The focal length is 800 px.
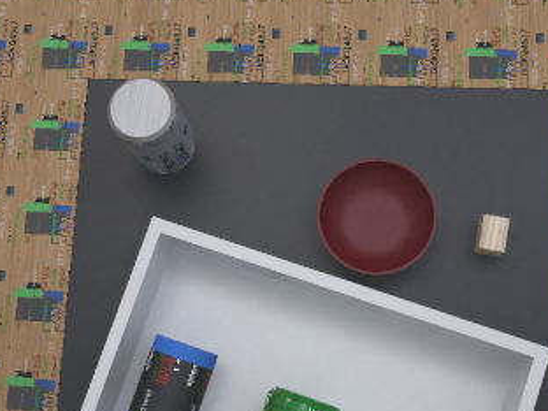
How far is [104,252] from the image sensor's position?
34.09 inches

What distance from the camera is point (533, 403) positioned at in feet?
2.39

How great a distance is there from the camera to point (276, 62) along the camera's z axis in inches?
68.87

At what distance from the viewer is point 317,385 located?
2.677ft

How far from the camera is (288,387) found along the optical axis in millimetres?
818

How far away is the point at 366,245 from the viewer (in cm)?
84.4

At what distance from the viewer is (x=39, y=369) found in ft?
5.37

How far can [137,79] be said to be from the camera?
2.544ft

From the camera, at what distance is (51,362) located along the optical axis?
5.373 ft
